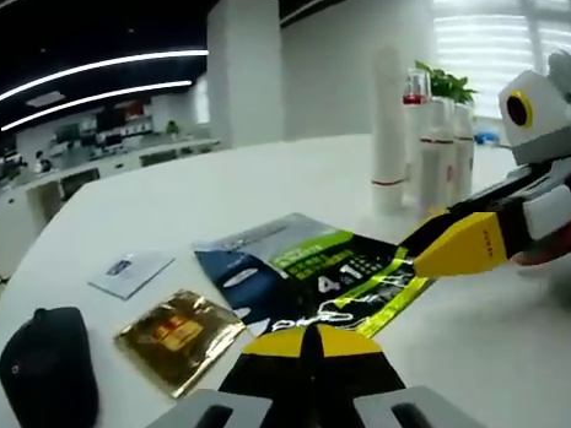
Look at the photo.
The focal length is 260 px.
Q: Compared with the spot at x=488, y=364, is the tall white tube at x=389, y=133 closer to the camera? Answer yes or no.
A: No
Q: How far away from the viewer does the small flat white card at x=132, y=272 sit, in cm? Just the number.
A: 18.6
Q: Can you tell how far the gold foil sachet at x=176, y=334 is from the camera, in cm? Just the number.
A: 12.3
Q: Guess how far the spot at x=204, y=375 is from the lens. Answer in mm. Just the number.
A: 98
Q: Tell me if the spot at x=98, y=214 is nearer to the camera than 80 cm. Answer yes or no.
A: Yes
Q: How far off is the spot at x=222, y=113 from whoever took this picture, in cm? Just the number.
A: 271.6
